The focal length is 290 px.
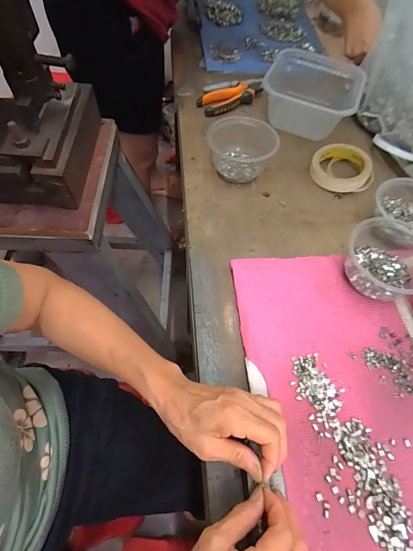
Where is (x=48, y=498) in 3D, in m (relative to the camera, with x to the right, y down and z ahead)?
(-0.188, 0.265, 0.347)

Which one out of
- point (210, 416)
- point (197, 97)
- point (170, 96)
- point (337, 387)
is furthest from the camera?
point (170, 96)

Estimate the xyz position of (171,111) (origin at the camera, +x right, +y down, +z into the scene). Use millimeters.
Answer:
(-176, -821, 1465)

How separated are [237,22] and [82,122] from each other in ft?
1.859

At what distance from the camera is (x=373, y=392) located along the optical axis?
0.346 metres

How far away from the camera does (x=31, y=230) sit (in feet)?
1.580

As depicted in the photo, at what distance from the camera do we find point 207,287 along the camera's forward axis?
0.409 m

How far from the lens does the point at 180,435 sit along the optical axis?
27.9 centimetres

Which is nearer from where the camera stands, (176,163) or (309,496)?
(309,496)

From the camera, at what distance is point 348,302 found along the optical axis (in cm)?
40.2

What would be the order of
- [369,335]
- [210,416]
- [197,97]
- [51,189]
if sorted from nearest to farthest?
[210,416] < [369,335] < [51,189] < [197,97]

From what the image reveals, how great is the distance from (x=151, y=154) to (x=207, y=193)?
1.563 feet

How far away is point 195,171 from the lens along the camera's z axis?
1.677ft

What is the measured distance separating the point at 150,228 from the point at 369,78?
657 millimetres

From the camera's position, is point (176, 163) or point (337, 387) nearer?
point (337, 387)

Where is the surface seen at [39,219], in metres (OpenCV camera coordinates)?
(-0.280, -0.094, 0.491)

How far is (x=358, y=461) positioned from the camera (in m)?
0.309

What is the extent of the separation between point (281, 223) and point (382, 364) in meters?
0.245

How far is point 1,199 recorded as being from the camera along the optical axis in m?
0.483

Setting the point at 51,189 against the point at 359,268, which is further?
the point at 51,189

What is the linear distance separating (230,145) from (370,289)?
0.325 metres

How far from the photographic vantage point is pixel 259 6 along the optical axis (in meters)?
0.824

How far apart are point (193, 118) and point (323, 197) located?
0.966 feet
